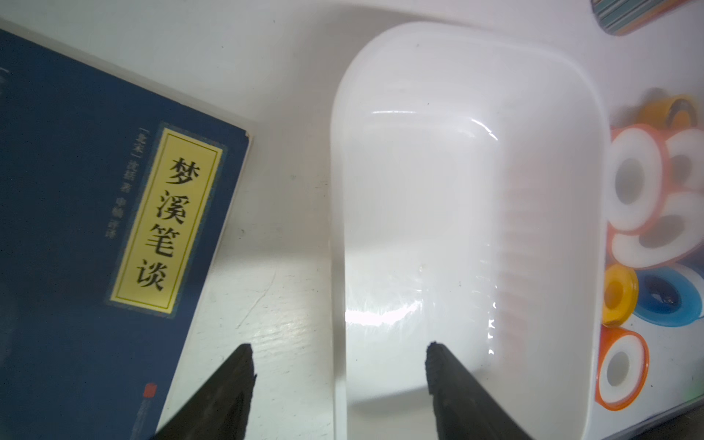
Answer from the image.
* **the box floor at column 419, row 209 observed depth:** 0.179 metres
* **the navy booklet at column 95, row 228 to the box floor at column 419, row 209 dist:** 0.191 metres
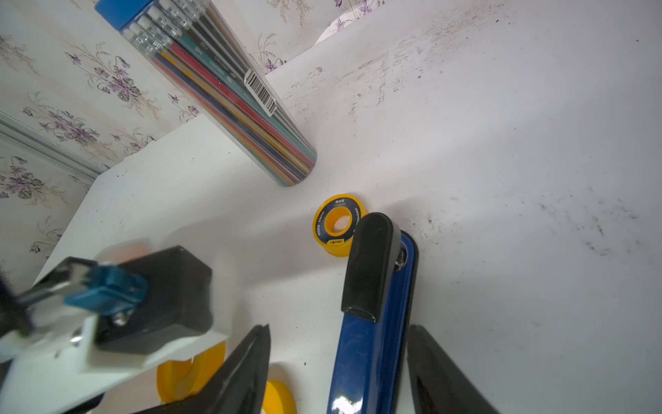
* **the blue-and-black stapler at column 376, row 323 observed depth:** 0.135 metres
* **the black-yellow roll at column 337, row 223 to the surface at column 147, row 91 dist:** 0.627 metres
